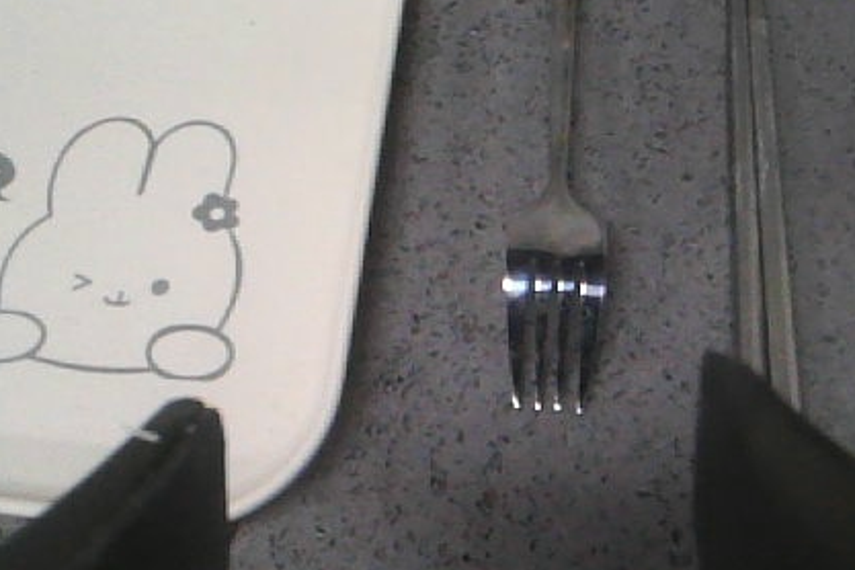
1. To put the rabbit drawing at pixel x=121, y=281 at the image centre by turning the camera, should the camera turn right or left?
left
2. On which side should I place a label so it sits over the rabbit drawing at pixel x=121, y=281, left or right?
left
